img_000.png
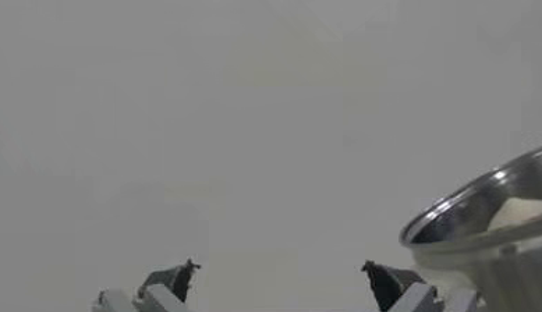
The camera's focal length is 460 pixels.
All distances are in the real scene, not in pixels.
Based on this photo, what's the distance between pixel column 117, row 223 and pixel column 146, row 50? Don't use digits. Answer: Twenty-four centimetres
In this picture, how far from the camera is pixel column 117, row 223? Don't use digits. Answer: Sixty centimetres
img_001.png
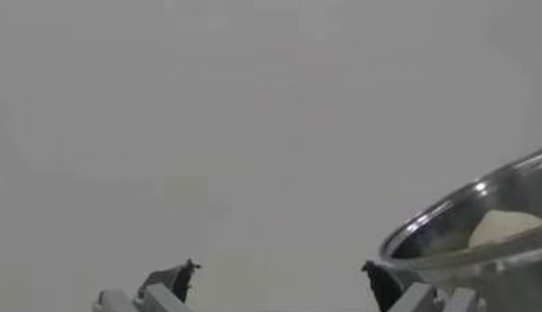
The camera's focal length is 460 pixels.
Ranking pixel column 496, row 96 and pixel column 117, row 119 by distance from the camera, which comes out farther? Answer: Pixel column 496, row 96
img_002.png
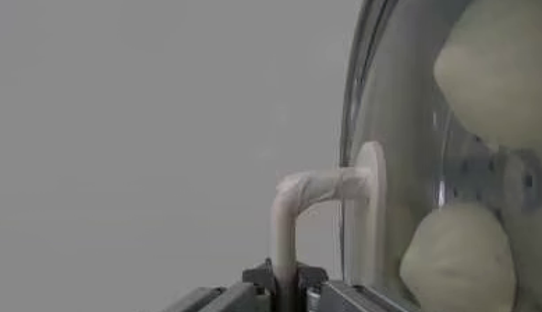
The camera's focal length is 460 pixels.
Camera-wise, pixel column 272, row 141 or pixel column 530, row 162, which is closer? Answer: Pixel column 530, row 162
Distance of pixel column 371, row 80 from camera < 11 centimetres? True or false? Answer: False
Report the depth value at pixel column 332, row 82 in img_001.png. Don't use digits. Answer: Sixty-nine centimetres
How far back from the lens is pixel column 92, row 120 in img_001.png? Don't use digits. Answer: Sixty centimetres
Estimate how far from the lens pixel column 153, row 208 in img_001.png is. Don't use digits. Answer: Sixty centimetres
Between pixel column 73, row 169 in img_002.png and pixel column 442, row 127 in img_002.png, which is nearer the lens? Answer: Pixel column 442, row 127 in img_002.png
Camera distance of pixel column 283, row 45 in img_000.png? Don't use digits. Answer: Sixty-eight centimetres
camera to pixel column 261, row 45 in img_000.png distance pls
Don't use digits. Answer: Sixty-seven centimetres
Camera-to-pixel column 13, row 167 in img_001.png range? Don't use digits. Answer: Fifty-seven centimetres
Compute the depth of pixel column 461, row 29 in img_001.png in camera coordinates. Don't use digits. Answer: Seventy-six centimetres
